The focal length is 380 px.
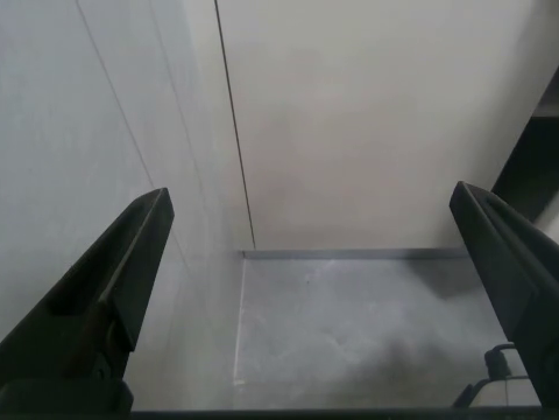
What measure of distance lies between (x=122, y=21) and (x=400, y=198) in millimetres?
489

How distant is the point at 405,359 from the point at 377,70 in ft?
1.709

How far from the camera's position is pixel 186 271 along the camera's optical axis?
0.398 metres

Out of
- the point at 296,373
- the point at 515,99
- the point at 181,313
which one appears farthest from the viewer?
the point at 296,373

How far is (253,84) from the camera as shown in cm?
45.3

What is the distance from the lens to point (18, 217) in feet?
0.544

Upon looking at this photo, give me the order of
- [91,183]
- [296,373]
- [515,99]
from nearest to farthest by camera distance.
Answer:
[91,183] → [515,99] → [296,373]

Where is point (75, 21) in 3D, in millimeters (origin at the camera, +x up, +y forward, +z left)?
(96, 195, 104)

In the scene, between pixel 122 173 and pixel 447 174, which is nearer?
pixel 122 173

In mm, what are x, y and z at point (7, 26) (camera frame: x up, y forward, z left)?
(73, 153, 108)

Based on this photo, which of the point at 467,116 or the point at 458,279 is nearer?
the point at 467,116

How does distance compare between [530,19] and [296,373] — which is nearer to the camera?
[530,19]

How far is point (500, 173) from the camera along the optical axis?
578mm

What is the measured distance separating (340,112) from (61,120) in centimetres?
36.1

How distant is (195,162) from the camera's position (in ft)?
1.356

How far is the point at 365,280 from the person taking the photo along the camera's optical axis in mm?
800

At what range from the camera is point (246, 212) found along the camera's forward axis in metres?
0.640

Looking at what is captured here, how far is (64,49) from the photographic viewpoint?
18.7 cm

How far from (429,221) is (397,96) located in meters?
0.281

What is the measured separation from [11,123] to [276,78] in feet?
1.089

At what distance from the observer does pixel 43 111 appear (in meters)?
0.175

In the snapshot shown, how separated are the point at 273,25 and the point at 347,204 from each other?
0.318 meters

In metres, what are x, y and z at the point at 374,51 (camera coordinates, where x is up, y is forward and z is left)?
(0.176, 0.424, -0.107)
